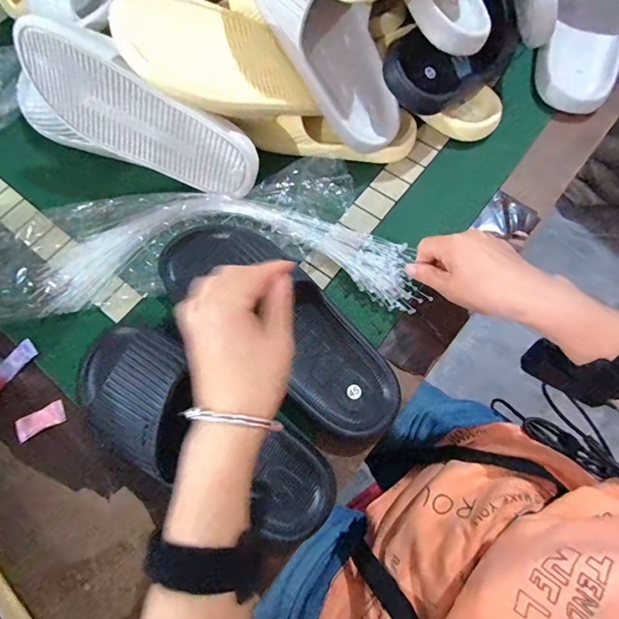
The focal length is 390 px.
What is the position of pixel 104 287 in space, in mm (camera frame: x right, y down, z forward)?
(-226, -25, 429)

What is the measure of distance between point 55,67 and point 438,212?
430 millimetres

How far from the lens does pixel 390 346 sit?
0.399m

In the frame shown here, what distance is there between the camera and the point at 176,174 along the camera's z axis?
0.444m

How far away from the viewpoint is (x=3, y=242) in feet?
1.464

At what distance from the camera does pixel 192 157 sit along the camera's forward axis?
426 millimetres

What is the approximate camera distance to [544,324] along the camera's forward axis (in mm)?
307

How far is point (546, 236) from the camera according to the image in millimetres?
1190

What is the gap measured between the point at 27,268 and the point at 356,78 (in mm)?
421

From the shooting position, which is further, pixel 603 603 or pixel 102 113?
pixel 102 113

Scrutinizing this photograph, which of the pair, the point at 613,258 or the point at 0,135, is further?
the point at 613,258

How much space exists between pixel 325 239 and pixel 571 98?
14.22 inches

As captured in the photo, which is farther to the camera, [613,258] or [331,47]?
[613,258]

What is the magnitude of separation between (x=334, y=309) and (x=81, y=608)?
0.339 m

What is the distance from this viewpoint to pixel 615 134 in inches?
42.81

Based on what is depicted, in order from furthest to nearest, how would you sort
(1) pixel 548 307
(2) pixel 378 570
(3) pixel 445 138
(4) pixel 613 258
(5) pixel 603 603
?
1. (4) pixel 613 258
2. (3) pixel 445 138
3. (2) pixel 378 570
4. (1) pixel 548 307
5. (5) pixel 603 603

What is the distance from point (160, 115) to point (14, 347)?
0.292m

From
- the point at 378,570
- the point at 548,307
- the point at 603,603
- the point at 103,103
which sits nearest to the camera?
the point at 603,603

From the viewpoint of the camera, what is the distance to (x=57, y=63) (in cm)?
39.3

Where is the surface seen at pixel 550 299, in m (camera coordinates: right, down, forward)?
(0.188, -0.008, 0.304)

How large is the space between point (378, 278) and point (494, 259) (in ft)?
0.371

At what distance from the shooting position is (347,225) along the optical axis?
1.461ft

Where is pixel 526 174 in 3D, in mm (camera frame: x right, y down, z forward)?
(283, -177, 509)
